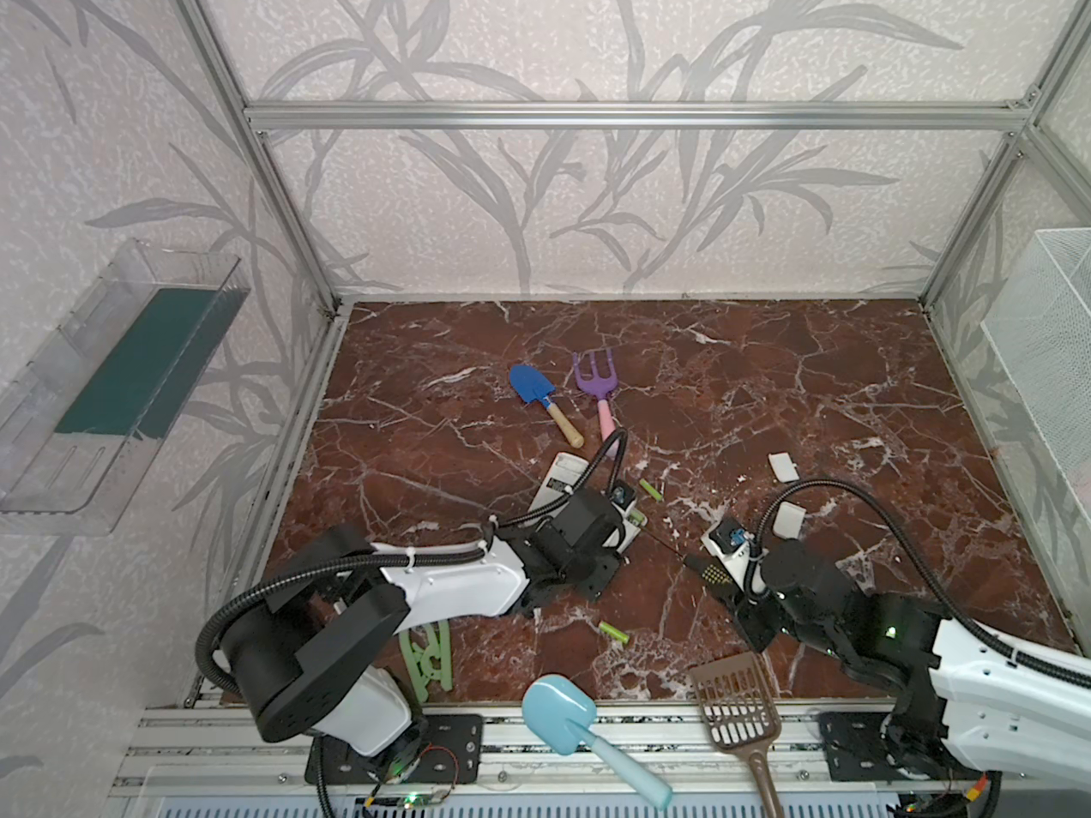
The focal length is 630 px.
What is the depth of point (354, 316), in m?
1.235
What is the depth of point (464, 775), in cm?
73.5
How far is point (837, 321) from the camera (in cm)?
121.7
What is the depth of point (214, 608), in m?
0.916
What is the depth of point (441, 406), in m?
1.090
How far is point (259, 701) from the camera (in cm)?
43.6
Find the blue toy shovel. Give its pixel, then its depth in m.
(530, 384), 1.126 m
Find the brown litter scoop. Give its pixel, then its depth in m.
(738, 695), 0.797 m
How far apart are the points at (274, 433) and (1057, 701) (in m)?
1.123
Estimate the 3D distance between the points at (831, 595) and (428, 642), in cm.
52.4
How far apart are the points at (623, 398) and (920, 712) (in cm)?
61.2
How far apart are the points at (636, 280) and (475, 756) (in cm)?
83.8
